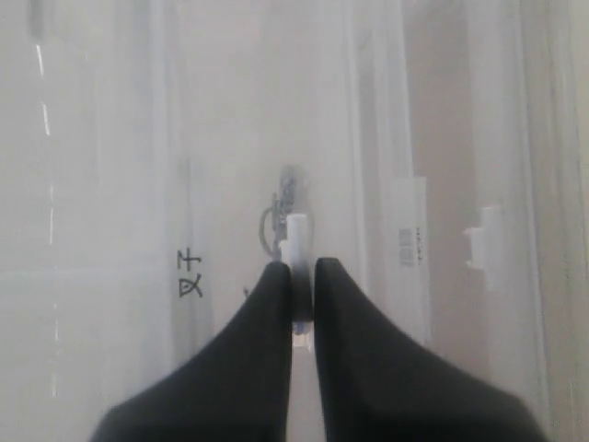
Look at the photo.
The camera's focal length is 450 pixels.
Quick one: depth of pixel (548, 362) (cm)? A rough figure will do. 17 centimeters
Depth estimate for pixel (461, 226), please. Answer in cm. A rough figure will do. 18 centimeters
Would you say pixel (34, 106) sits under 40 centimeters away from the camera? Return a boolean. true
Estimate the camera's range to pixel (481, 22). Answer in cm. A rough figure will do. 19 centimeters
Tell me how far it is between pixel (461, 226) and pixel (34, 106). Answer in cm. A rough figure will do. 16 centimeters
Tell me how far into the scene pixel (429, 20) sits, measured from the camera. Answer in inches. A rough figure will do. 7 inches
